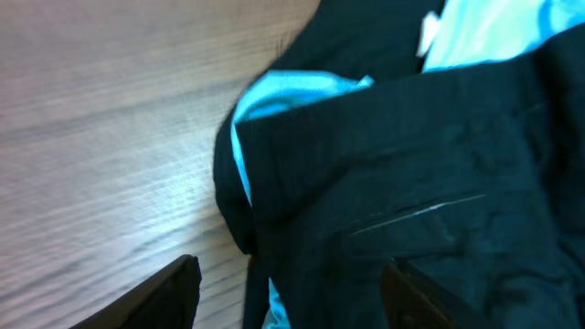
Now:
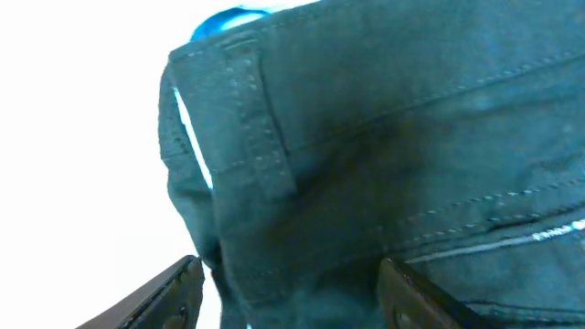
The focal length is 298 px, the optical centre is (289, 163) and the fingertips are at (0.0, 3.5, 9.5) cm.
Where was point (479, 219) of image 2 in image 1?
[390, 207]
